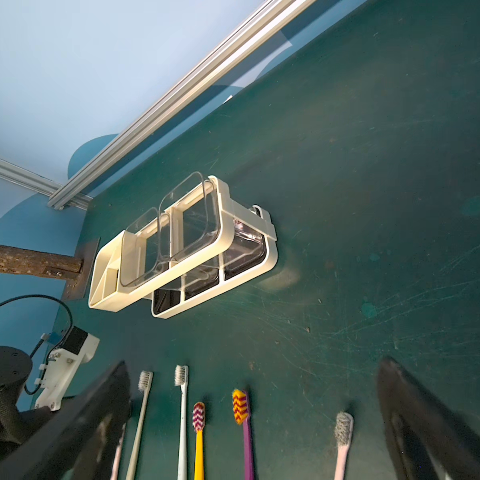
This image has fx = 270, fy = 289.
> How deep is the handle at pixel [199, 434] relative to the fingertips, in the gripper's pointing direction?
The along-axis distance from the fingertips to the handle at pixel [199, 434] works out to 0.111 m.
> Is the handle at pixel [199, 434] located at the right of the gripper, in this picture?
No.
